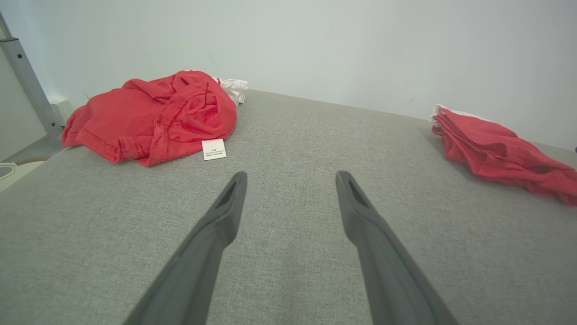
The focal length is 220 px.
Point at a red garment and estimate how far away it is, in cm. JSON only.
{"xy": [147, 121], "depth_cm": 25.8}
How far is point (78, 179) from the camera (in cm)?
23.0
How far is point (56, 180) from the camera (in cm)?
22.8
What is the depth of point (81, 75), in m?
0.687
